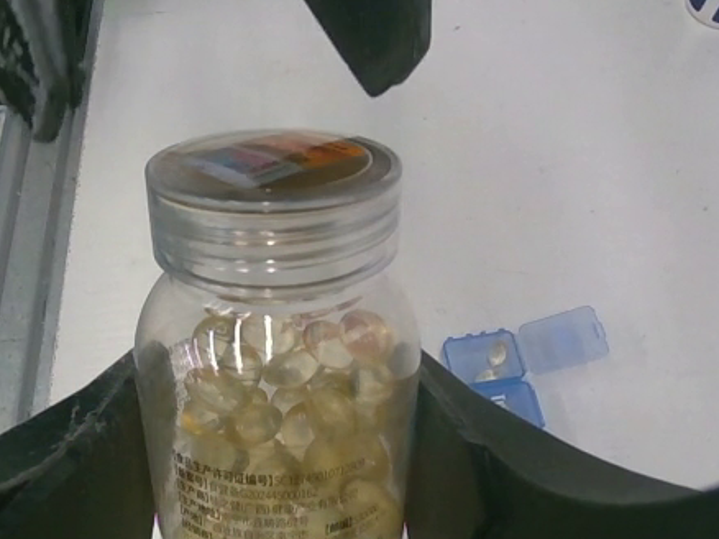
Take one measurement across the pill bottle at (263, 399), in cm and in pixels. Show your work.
Actual size ≈ 4.6 cm
Opposite edges: (140, 399), (414, 399)
Size in pixels = 414 - 140 = 274 px
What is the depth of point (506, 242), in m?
0.385
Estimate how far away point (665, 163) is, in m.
0.403
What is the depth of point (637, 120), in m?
0.419
